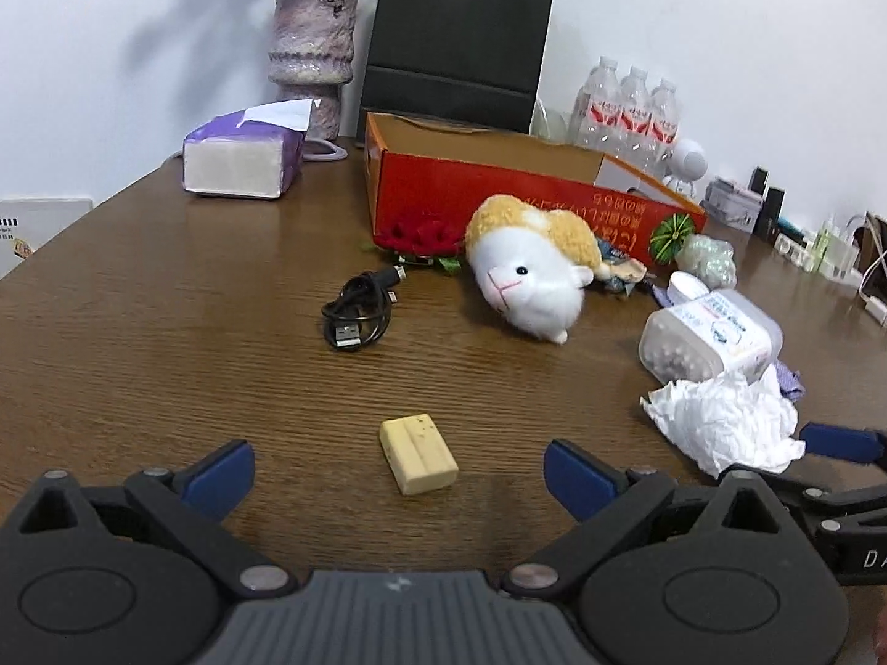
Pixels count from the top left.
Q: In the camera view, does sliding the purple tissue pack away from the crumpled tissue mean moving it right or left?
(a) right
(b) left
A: b
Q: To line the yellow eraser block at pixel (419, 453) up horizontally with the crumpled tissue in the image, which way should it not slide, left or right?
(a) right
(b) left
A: b
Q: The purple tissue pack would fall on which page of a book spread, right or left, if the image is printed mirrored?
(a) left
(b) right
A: b
